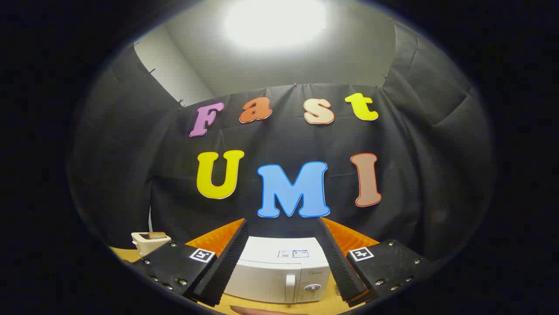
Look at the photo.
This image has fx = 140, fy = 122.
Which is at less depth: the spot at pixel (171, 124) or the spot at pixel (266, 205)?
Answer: spot at pixel (266, 205)
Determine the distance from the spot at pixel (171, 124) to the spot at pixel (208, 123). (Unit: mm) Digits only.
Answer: 404
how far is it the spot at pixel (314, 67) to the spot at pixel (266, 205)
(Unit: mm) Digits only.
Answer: 1984
